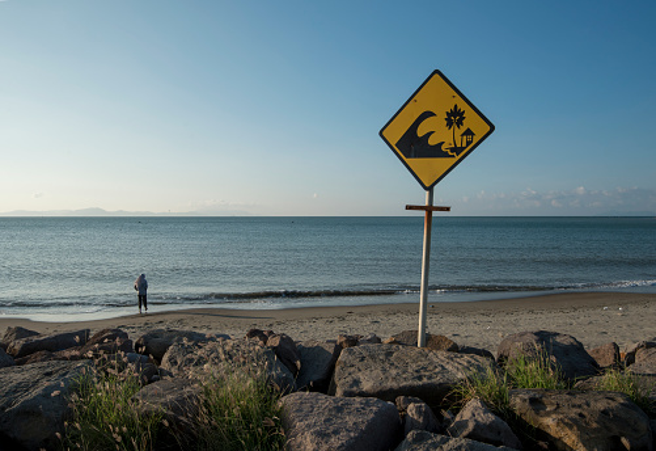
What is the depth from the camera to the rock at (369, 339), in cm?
581.6
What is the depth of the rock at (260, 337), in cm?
561.3
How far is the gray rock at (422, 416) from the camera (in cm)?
303.1
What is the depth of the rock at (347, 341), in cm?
533.0
